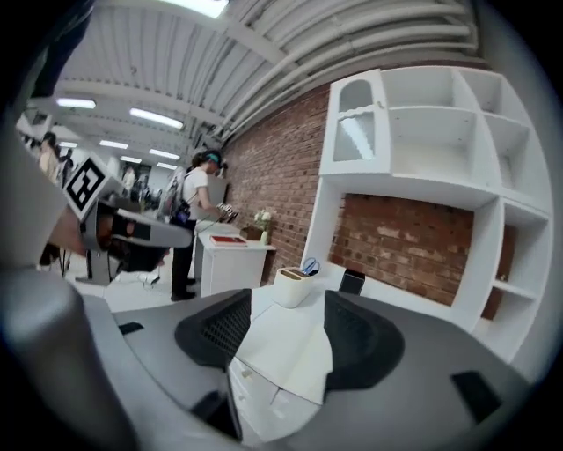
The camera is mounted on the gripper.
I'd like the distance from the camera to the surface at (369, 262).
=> 25.1 in.
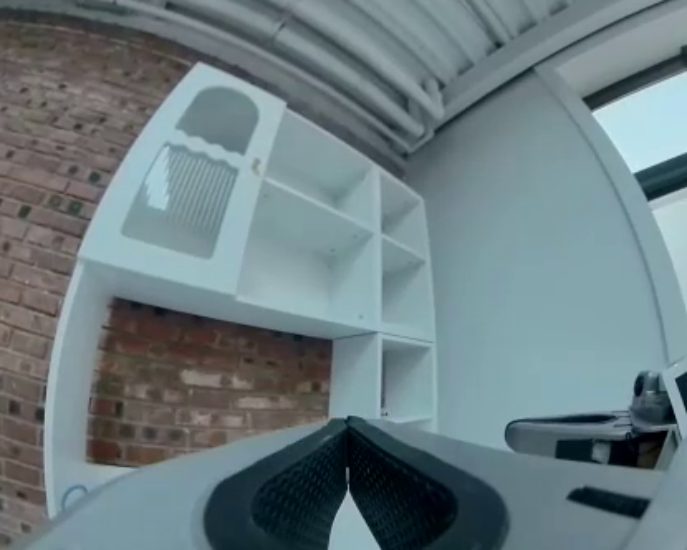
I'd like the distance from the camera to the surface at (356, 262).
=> 32.8 in.
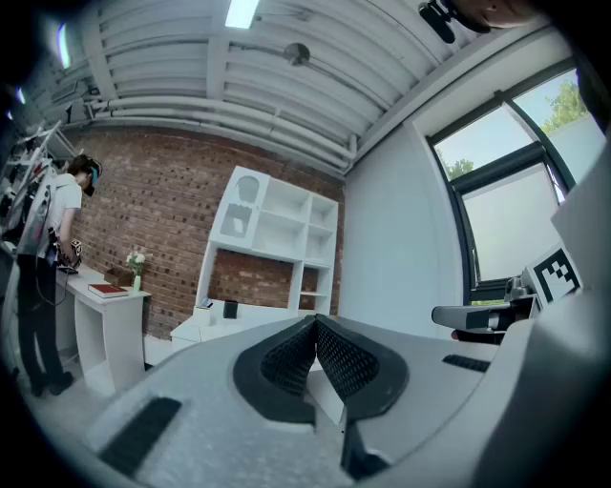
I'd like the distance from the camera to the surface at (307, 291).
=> 55.4 in.
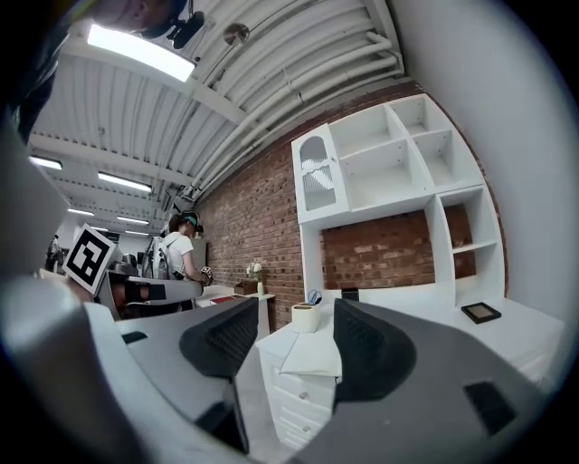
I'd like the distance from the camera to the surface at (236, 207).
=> 71.3 in.
